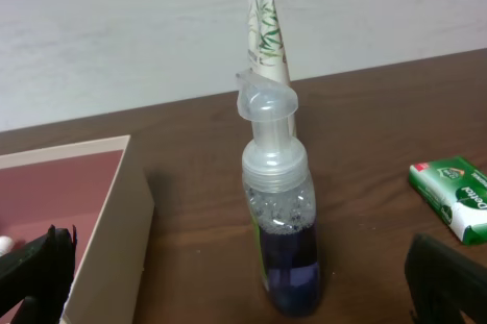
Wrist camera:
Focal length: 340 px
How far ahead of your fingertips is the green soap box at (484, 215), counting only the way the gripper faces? 15.0 cm
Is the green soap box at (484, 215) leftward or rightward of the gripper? right
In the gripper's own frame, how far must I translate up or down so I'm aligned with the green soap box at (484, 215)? down 10.1 cm
